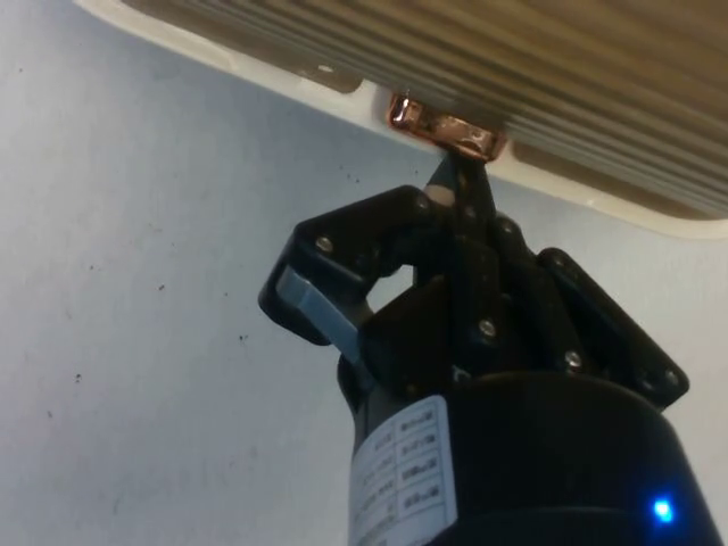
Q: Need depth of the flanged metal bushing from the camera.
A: Not found.
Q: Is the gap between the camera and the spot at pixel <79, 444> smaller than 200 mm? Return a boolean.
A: False
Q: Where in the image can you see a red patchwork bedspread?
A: No red patchwork bedspread in this image.
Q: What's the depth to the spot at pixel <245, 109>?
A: 378 mm.
